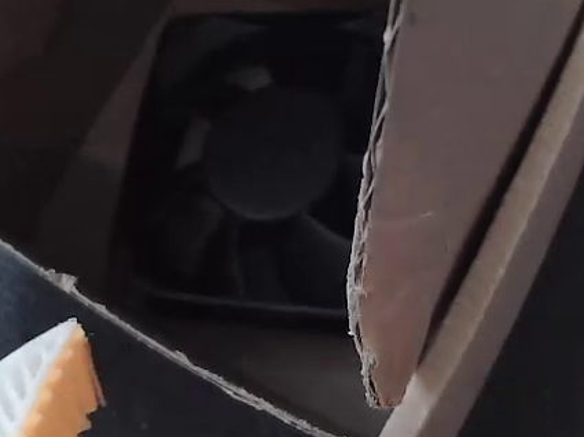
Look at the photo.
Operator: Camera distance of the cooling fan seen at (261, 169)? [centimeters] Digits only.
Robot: 22.1
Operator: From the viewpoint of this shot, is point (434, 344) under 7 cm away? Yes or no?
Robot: no
